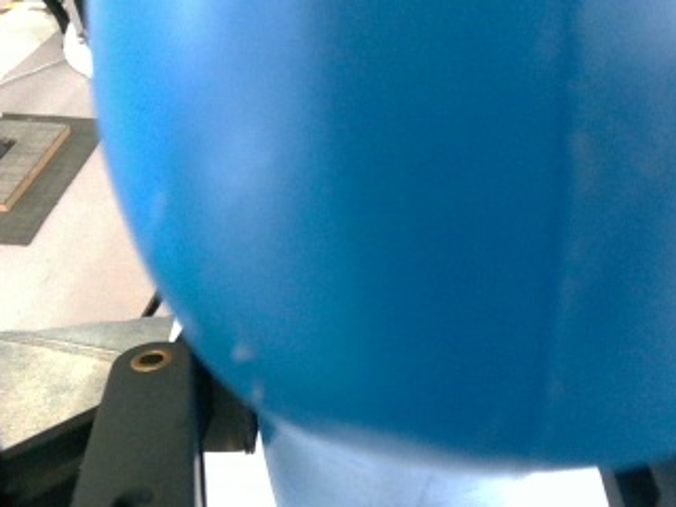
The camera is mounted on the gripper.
**Question:** What is the direct line distance between point [117, 476] and point [98, 345] in cm?
**Answer:** 36.1

**Question:** What's the distance from my viewpoint to point [98, 345] in cm?
**Answer:** 37.5

**Question:** How far into the scene is point [155, 415], counting from the camera in cm?
**Answer:** 7.1

**Question:** If I'm looking through this camera, how far away is point [34, 482] in cm?
**Answer:** 6.8

**Question:** Which of point [13, 102] or point [79, 436] is the shorter distance from the camera?
**Answer:** point [79, 436]

**Question:** Is point [117, 476] more than 10 cm from where the picture was taken?
**Answer:** No.

